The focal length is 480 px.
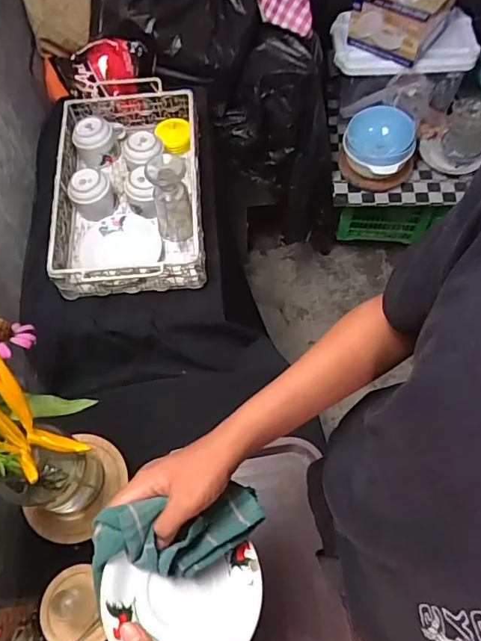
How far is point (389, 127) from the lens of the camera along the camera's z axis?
1.206 m

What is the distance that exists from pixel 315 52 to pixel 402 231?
22.72 inches

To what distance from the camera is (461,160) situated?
1.186m

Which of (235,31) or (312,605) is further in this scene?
(235,31)

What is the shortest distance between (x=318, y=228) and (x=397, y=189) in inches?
10.46

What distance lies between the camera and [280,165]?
3.964ft

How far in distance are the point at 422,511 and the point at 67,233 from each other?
75.9cm

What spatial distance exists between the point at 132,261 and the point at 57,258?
130 mm

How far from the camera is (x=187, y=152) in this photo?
948 millimetres

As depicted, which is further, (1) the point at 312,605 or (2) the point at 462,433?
(1) the point at 312,605

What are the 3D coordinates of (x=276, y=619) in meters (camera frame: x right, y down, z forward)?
(0.049, 0.412, 0.631)

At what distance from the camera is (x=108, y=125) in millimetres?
913

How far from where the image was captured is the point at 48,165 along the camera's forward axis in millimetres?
1013

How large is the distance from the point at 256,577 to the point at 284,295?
119.7cm

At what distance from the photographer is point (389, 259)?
1534mm

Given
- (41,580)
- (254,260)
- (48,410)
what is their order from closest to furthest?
(48,410) < (41,580) < (254,260)

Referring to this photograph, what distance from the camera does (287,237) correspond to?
1411 millimetres

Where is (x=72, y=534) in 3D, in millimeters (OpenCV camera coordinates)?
(-238, 305, 659)

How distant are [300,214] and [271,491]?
2.833 feet

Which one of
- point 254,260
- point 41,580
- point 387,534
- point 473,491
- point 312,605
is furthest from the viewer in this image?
point 254,260

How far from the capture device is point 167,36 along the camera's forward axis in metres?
0.944

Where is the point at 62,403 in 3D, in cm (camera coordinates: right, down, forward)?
(-19.8, 9.3, 52.4)
